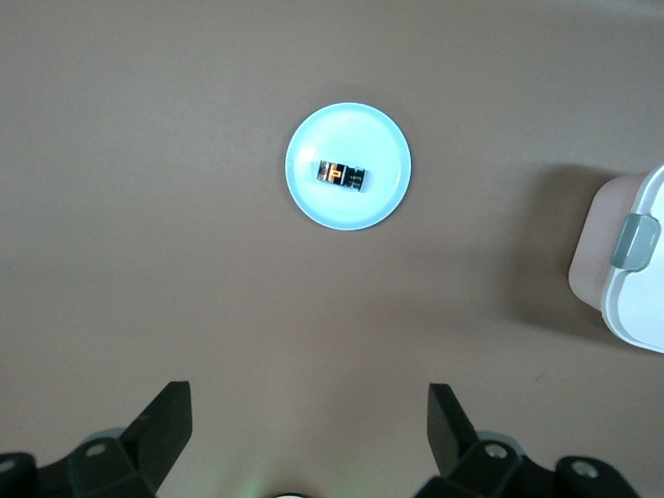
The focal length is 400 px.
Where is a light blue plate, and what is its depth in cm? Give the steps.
Location: (348, 213)
Edge pixels: (348, 103), (348, 230)
Apparent span = 230 - 103 = 127 px
True span ≈ 18.7 cm
Distance = focal length × true span / apparent span = 400 × 18.7 / 127 = 58.9 cm
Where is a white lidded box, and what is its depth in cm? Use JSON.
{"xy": [633, 260], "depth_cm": 46.3}
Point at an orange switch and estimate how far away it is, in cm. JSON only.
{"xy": [341, 174], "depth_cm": 58.3}
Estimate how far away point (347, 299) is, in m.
0.645
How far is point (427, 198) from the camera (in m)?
0.615
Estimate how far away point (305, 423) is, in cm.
68.2
